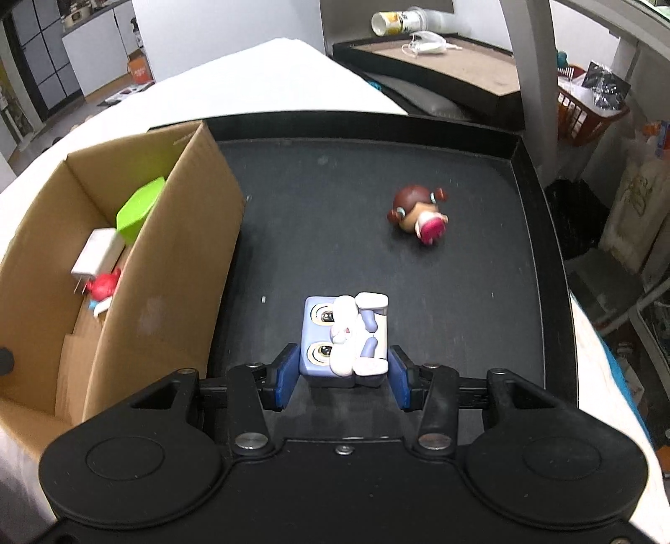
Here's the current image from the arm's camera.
Prompt: is the spot at pixel [167, 63] further away than 50 cm from cam
Reply YES or NO.
Response: YES

Prompt: Where along the depth axis is the spot at pixel [118, 363], counting from the camera? A rough figure will do.
Response: 10 cm

Prompt: Next, the distance between the spot at pixel [547, 75] and the spot at pixel [121, 92]. A rough figure will do.
Response: 181 cm

Prompt: What's the spatial distance between the spot at pixel [543, 248] and the spot at pixel [167, 63]? A rough figure will do.
Response: 166 cm

Prompt: What distance separates the spot at pixel [319, 69] from the spot at pixel [207, 170]? A rough figure will do.
Response: 38 cm

